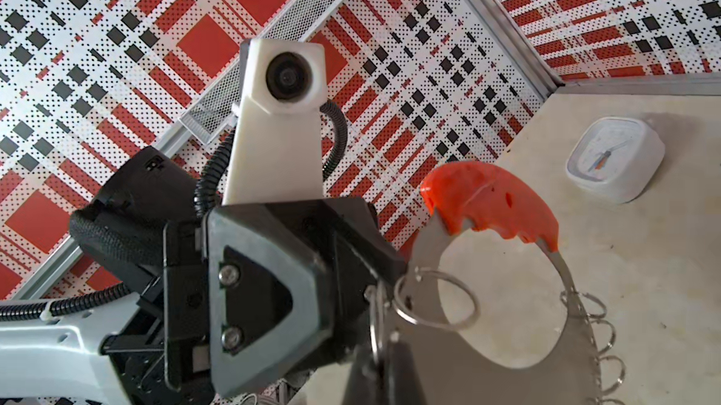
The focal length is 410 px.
Estimate the white clock located at [620, 151]'s real width, not how big it looks in the image. Use centimetres. Return JSON. -> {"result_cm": 9.1}
I want to know how far the white clock located at [620, 151] is from the camera. Use centimetres. Return JSON. -> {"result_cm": 46.8}
